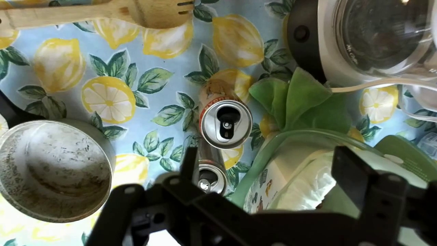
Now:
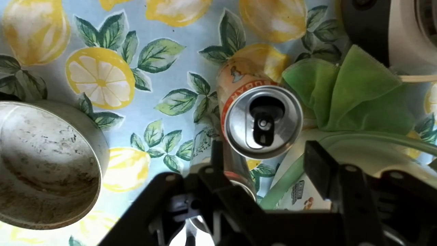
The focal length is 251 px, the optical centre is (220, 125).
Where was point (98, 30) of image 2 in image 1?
[107, 63]
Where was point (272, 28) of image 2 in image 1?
[238, 56]
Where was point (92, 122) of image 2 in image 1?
[102, 134]
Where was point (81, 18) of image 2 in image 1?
[94, 55]
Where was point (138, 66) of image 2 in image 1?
[137, 89]
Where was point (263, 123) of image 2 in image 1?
[226, 124]
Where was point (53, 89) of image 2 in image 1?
[71, 109]
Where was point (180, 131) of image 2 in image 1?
[172, 138]
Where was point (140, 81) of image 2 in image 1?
[140, 100]
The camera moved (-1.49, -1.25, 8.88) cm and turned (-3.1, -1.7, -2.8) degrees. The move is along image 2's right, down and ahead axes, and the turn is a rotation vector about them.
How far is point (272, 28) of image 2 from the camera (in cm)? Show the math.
Match in image 1: (238, 56)
Lens distortion: small
Corrected for the turn = (238, 56) rotated by (3.1, 1.7, 2.8) degrees = (250, 42)
Parallax in x = 250 - 272 = -22 px
Pixels from centre = 250 - 220 = 30 px
Depth = (focal length · move right - pixels from centre · move ahead) / parallax = (251 · (-1.49) - 30 · 8.88) / (-22) = (-373.99 - 266.4) / (-22) = -640.39 / (-22) = 29.1 cm
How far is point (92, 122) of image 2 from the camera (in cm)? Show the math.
Match in image 1: (102, 134)
Lens distortion: small
Corrected for the turn = (102, 134) rotated by (3.1, 1.7, 2.8) degrees = (111, 115)
Parallax in x = 111 - 92 = 19 px
Pixels from centre = 111 - 220 = -109 px
Depth = (focal length · move right - pixels from centre · move ahead) / parallax = (251 · (-1.49) - (-109) · 8.88) / 19 = (-373.99 - (-967.92)) / 19 = 593.93 / 19 = 31.3 cm
